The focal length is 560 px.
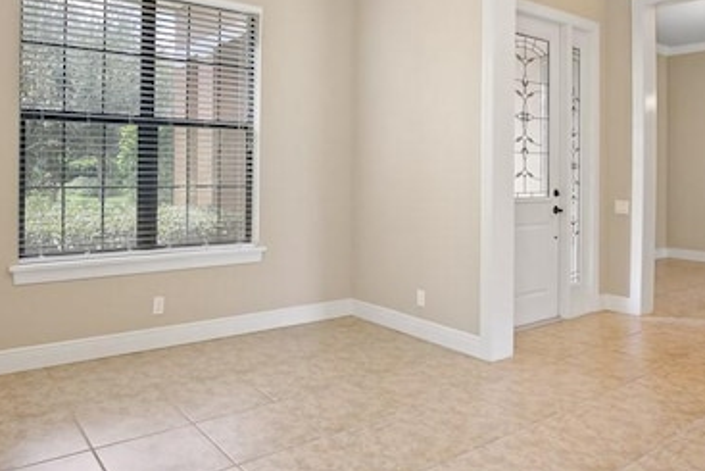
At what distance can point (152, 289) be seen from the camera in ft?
12.6

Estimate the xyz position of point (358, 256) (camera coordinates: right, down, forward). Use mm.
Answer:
(33, 159, 4866)

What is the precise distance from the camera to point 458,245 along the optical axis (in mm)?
4013

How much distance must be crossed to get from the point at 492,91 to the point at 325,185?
161 cm

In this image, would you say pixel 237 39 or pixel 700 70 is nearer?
pixel 237 39

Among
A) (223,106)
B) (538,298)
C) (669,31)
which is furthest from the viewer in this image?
(669,31)

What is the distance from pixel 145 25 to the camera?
357 centimetres

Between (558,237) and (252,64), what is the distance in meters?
2.91

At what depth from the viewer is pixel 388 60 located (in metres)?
4.41

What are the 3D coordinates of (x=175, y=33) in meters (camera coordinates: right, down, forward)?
(-1.24, -1.41, 3.72)

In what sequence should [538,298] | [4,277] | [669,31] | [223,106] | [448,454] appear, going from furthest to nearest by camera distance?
[669,31]
[538,298]
[223,106]
[4,277]
[448,454]

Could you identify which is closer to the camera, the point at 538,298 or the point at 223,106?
the point at 223,106

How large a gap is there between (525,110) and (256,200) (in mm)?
2304

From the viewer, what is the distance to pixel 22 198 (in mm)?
3290

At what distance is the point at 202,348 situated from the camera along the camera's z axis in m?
3.94

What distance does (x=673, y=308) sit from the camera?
5557 millimetres

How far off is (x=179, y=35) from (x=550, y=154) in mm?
3121

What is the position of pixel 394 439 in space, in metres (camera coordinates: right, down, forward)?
(0.18, 0.93, 2.76)

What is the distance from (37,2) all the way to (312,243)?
8.55 feet

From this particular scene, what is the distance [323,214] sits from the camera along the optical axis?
4.70 metres

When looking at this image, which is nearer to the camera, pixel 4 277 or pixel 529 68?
pixel 4 277

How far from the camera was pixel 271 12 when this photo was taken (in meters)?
4.17

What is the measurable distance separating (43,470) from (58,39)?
241 cm
